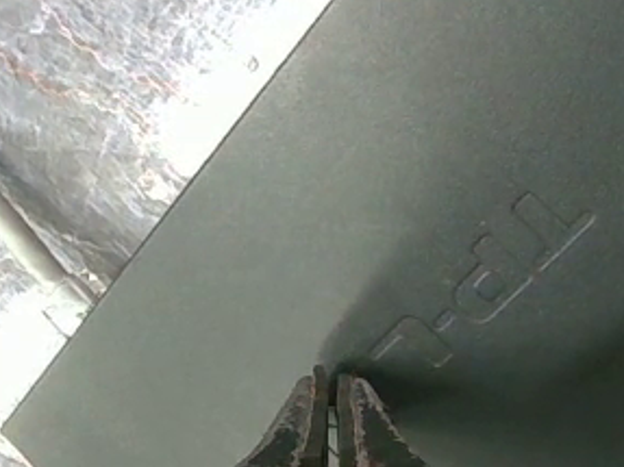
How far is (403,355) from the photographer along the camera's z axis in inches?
5.70

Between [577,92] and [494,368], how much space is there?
46mm

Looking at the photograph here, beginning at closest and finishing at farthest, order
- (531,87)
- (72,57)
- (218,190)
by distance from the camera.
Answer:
(531,87), (218,190), (72,57)

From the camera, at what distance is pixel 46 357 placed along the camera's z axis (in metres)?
0.206

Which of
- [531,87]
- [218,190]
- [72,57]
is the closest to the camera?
[531,87]

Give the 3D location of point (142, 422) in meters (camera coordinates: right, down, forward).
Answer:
(-0.033, 0.037, 0.167)

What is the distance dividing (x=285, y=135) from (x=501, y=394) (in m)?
0.056

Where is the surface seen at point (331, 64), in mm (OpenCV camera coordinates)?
(3, -27, 139)

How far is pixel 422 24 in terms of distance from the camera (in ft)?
0.436

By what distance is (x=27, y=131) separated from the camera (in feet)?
0.640

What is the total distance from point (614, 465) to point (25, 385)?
14.1 centimetres

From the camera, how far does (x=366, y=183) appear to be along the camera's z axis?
141 millimetres

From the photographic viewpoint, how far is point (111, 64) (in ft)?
0.604

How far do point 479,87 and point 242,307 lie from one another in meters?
0.057

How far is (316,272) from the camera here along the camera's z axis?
148 millimetres

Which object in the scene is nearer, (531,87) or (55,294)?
(531,87)

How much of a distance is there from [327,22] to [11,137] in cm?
9.2

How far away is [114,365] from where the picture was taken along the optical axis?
167 mm

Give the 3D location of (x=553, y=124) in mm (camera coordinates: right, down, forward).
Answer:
(37, -16, 129)

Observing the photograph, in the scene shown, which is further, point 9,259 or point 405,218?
point 9,259

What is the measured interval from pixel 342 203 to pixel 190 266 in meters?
0.032

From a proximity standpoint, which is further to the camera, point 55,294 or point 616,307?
point 55,294

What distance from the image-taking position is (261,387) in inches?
6.14
